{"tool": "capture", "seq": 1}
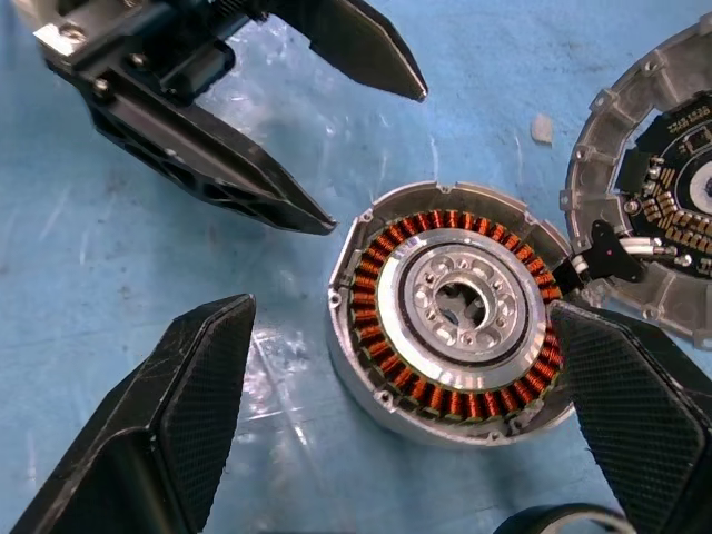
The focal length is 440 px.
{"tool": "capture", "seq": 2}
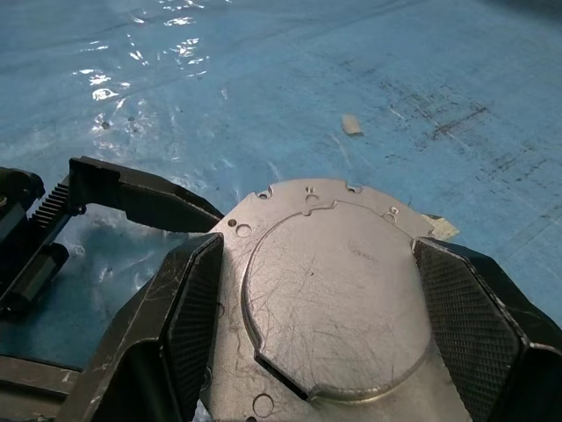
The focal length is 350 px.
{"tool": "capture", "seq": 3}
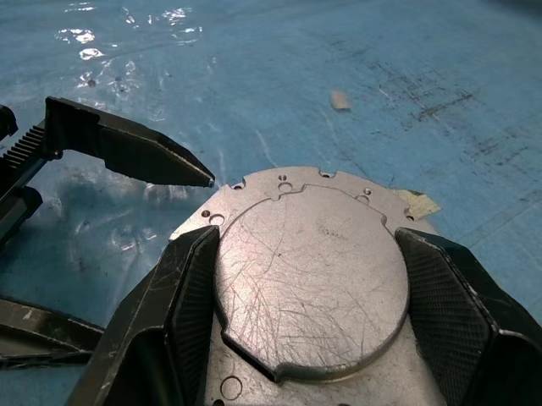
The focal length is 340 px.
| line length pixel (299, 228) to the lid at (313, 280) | 1.7cm |
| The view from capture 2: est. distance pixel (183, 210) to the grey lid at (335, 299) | 8.6cm |
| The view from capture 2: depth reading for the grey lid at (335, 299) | 9.0cm |
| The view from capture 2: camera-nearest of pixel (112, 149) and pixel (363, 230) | pixel (363, 230) |
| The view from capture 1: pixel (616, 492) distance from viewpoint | 7.7cm |
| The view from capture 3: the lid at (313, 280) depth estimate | 8.9cm |
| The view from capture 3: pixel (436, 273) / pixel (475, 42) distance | 28.8cm |
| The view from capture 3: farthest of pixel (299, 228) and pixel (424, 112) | pixel (424, 112) |
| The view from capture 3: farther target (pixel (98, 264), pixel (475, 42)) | pixel (475, 42) |
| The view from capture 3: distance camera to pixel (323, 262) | 9.3cm |
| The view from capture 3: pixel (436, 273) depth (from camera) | 8.0cm |
